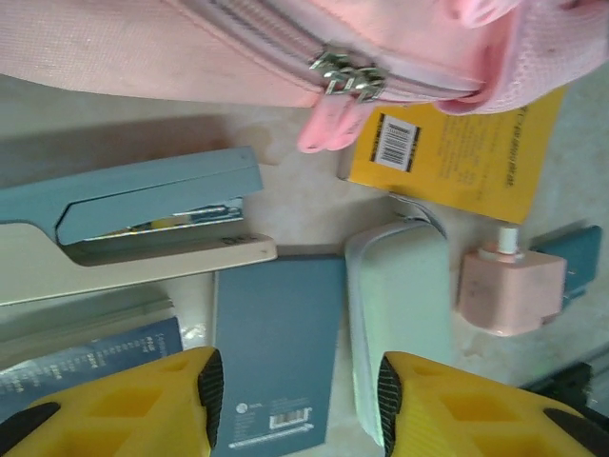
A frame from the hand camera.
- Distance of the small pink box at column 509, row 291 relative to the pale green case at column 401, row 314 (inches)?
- The segment joining the pale green case at column 401, row 314 and the small pink box at column 509, row 291 has a length of 4.4 inches.
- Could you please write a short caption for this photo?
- A yellow gripper hovers over a tabletop scattered with stationery and a pink bag.
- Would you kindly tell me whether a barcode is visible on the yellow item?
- Yes, a barcode is visible on the yellow item.
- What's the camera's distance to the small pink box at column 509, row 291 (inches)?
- From the viewpoint of this photo, the small pink box at column 509, row 291 is 11.9 inches away.
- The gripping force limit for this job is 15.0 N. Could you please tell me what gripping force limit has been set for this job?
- 15.0 N
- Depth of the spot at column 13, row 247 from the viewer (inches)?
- The camera sees the spot at column 13, row 247 at a depth of 6.2 inches.
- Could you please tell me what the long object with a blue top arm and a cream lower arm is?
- It appears to be a stapler.
